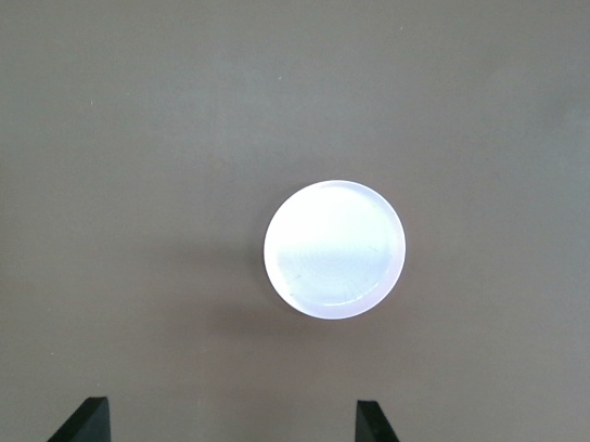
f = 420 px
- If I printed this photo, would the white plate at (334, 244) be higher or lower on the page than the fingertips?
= Higher
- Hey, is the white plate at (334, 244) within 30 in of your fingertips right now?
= Yes
